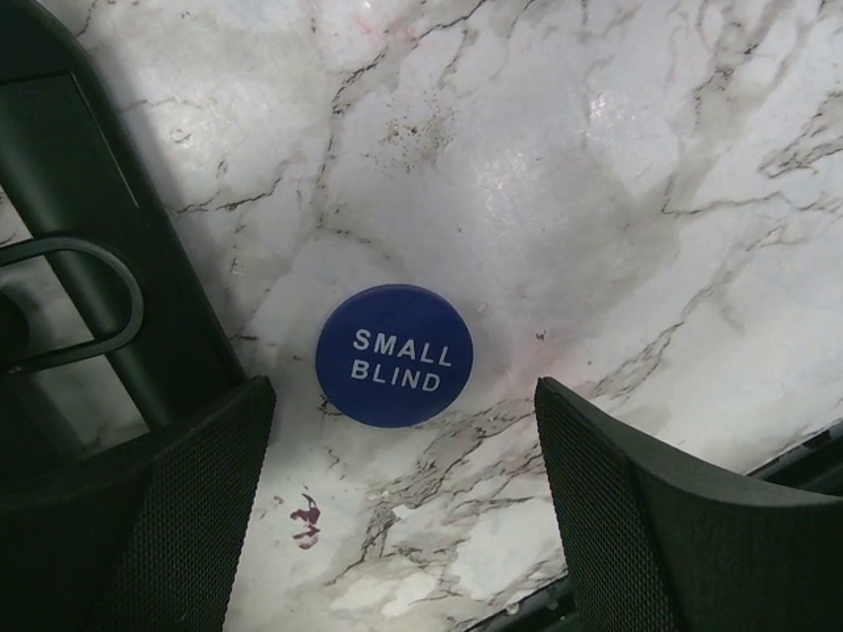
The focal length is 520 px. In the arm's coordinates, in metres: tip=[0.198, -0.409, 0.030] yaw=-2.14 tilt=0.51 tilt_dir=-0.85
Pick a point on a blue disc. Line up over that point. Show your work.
Blue disc: pixel (397, 348)
Spot straight below the gripper: (398, 370)
Gap right in the image ≈ -0.001 m
Gap up in the image ≈ 0.007 m
Image right, in the arm's axes = (cos(yaw), sin(yaw)) = (cos(-2.14), sin(-2.14)) = (-0.539, -0.842)
Image up, in the arm's axes = (-sin(yaw), cos(yaw)) = (0.842, -0.539)
Move = gap right × image right + gap up × image up = -0.001 × (-0.539, -0.842) + 0.007 × (0.842, -0.539) = (0.006, -0.003) m
New position = tip + move = (0.198, -0.409) + (0.006, -0.003) = (0.204, -0.412) m
Length of the move = √(0.006² + (-0.003)²) = 0.007 m
Lined up already (within 0.02 m)? 0.007 < 0.02, so yes
